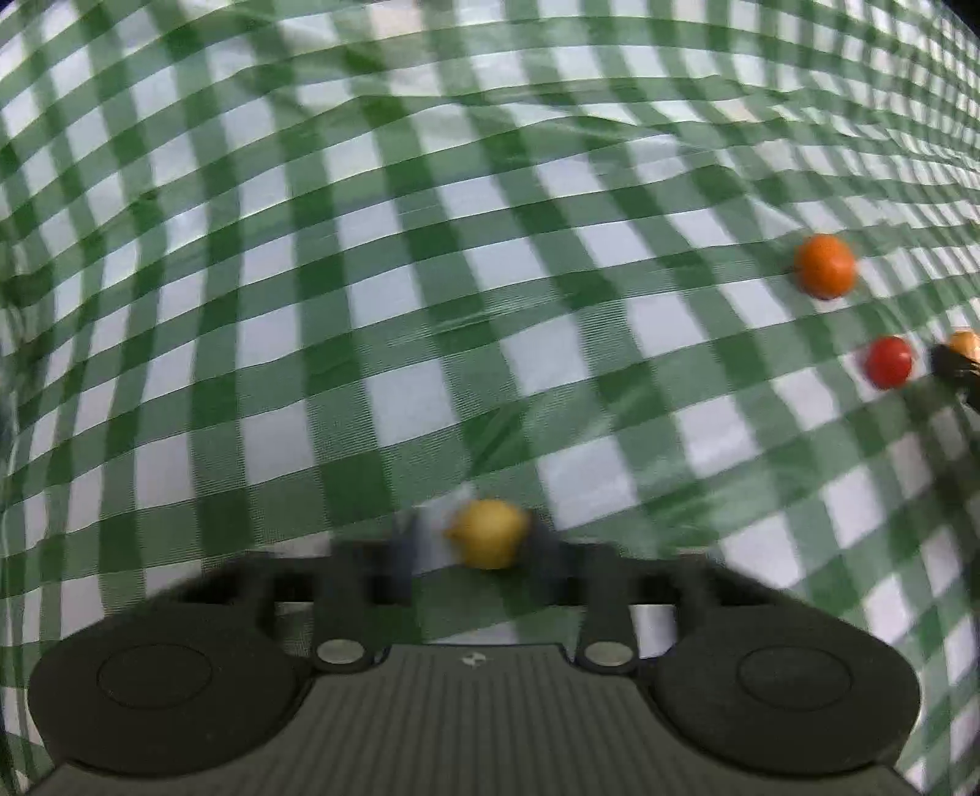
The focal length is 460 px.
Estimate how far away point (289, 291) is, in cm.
21.6
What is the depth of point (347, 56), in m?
0.222
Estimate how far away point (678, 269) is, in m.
0.209
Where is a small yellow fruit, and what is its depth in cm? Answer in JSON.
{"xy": [489, 531], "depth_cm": 14.9}
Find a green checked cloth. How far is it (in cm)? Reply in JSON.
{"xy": [307, 307], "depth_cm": 21.0}
